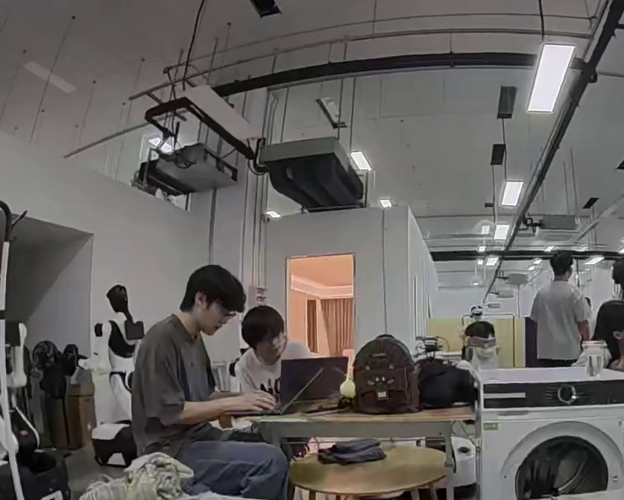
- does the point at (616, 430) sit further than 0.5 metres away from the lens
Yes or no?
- Yes
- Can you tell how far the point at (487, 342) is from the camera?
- 536.3 centimetres
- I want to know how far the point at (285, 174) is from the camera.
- 585.5 centimetres
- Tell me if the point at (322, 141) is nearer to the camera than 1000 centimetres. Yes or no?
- Yes
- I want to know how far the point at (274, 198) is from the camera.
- 729.0 centimetres
